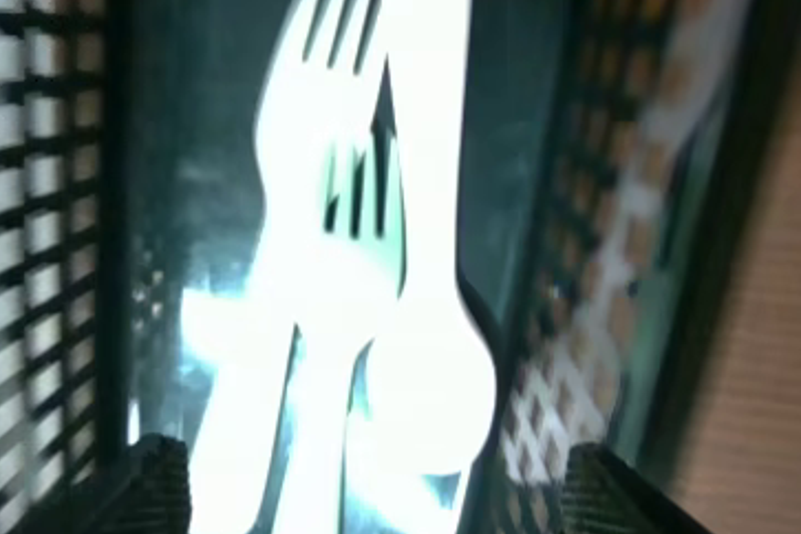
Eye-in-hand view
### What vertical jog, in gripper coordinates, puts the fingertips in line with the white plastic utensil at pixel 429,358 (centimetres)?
3.6 down

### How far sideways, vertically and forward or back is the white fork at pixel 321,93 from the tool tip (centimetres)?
1.2 left, then 3.0 up, then 9.7 forward

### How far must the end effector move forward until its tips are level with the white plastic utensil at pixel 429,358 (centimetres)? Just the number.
8.5

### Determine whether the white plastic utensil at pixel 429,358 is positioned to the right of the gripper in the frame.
Yes

